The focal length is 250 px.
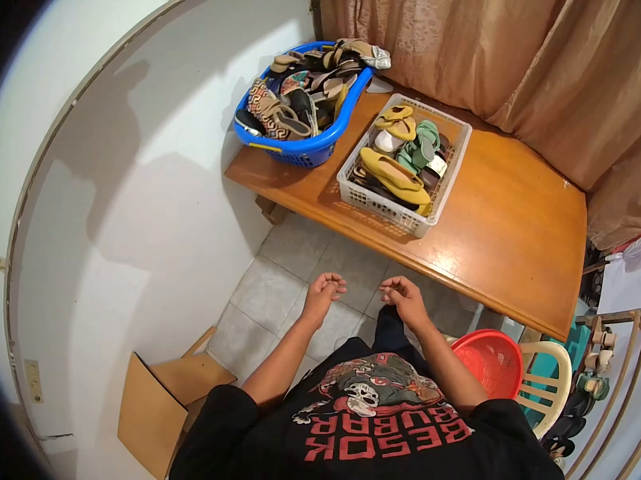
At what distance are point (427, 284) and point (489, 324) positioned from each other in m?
0.540

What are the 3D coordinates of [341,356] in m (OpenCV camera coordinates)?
(0.046, 0.299, 0.581)

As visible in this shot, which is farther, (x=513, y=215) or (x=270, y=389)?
(x=513, y=215)

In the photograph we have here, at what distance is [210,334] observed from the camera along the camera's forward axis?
59.13 inches

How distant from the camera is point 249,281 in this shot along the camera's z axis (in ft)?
5.195

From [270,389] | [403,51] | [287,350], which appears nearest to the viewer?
[270,389]

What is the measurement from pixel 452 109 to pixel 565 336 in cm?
111.6

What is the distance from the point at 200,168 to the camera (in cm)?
86.4

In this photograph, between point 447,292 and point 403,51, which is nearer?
point 403,51

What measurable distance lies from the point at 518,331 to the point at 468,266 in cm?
107.4

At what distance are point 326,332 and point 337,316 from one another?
0.374 feet

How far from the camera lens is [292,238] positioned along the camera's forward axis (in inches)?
64.89

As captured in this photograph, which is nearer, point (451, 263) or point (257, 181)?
point (451, 263)

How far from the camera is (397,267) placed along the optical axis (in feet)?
4.755

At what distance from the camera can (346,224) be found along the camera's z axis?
31.83 inches

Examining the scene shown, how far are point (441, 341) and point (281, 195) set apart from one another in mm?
706

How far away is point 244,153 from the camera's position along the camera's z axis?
96.7 centimetres

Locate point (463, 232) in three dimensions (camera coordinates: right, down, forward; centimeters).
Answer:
(47.6, -2.3, 72.7)

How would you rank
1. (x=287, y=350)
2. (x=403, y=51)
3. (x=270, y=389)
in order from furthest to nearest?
(x=403, y=51)
(x=287, y=350)
(x=270, y=389)

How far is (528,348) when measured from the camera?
2.102ft

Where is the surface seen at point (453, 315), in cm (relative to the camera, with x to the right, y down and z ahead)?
(79.2, 46.9, 129.0)

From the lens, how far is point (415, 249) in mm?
747

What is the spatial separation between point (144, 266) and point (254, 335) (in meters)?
0.893
